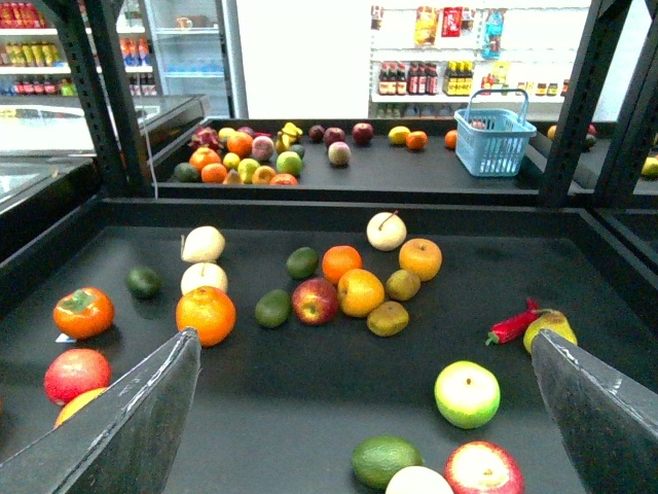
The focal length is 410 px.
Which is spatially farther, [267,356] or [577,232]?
[577,232]

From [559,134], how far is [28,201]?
45.74 inches

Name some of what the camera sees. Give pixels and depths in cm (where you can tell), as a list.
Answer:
- red chili (511, 325): 68.7 cm
- yellow pear (550, 327)
- shelf (309, 413): 57.3 cm

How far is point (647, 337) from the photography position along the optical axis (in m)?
0.70

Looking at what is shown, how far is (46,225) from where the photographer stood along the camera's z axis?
89.0 cm

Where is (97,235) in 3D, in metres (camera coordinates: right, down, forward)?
(-0.579, -0.041, 1.014)

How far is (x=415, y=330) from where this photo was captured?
715mm

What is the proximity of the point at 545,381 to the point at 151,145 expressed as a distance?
1533mm

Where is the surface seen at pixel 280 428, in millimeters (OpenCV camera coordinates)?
(-66, 240, 552)

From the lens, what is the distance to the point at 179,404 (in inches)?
3.48

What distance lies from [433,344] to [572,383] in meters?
0.62

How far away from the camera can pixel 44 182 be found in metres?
0.91

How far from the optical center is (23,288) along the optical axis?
0.79 metres

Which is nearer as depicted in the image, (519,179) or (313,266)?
(313,266)

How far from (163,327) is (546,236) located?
0.89m

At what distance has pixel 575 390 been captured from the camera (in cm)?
8.4

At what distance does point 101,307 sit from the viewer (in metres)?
0.69
